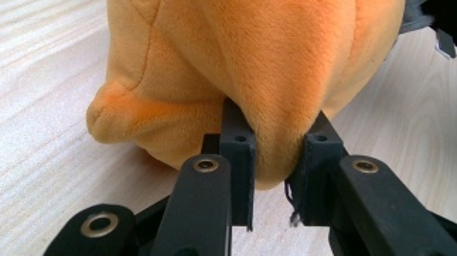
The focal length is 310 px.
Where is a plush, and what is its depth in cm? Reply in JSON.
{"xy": [256, 16], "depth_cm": 7.2}
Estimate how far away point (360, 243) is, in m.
0.067
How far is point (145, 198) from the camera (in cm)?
13.6
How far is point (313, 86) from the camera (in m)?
0.077
